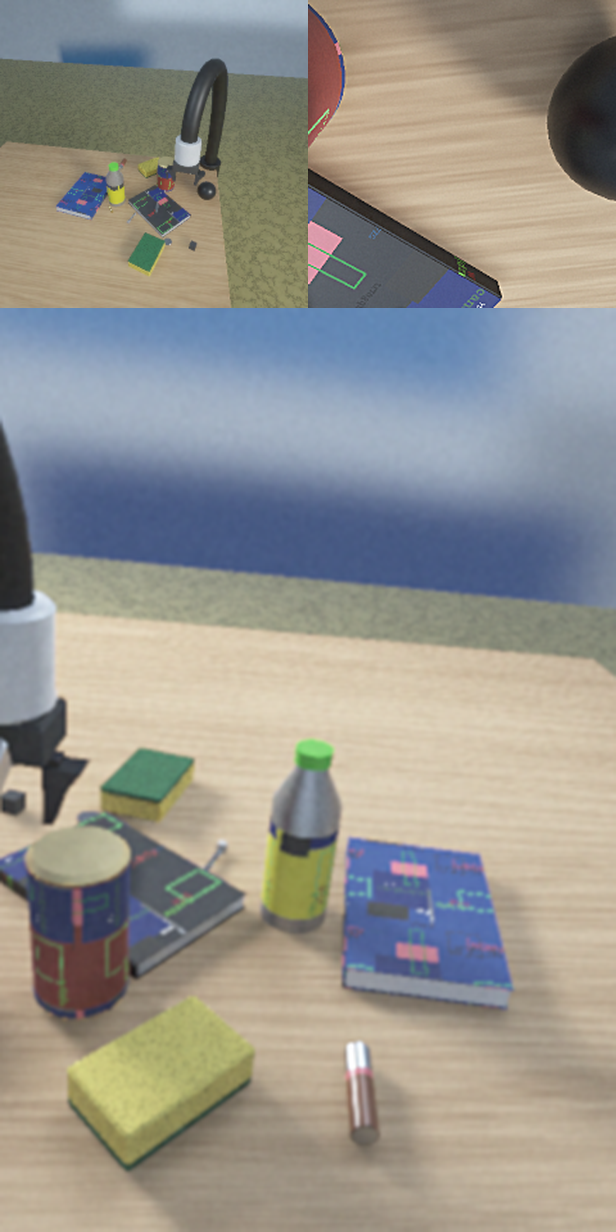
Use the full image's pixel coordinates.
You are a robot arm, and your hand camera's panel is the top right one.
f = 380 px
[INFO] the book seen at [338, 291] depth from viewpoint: 19.3 cm
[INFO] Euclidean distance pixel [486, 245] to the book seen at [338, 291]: 8.5 cm
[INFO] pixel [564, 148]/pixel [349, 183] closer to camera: pixel [564, 148]
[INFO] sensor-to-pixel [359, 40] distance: 16.8 cm
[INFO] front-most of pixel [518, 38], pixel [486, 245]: pixel [518, 38]
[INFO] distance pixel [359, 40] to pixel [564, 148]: 9.9 cm
